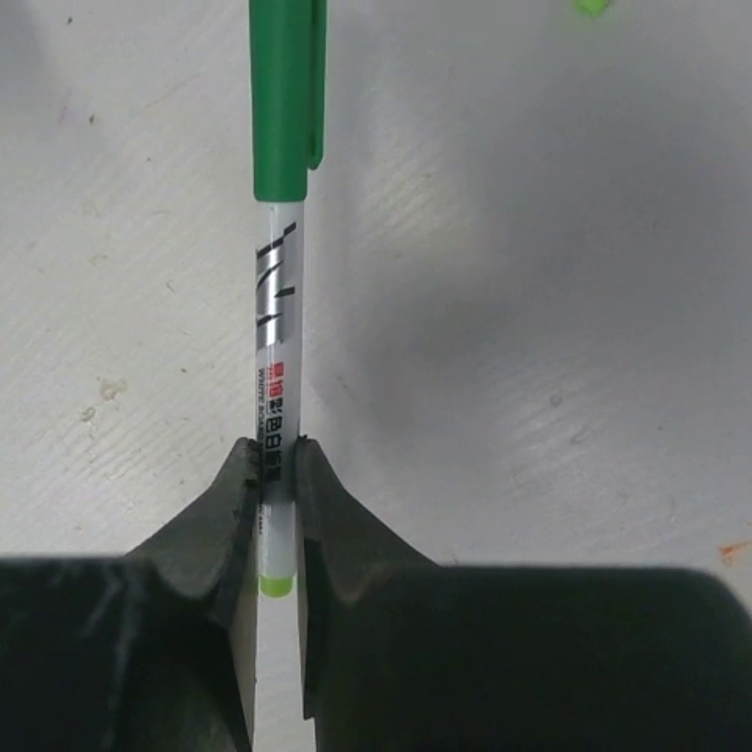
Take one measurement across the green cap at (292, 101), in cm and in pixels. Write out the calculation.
Actual size ≈ 1.4 cm
Edge pixels: (253, 101), (323, 101)
Apparent size = 323 - 253 = 70 px
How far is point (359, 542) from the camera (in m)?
0.08
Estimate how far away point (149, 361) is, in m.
0.19
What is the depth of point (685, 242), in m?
0.14
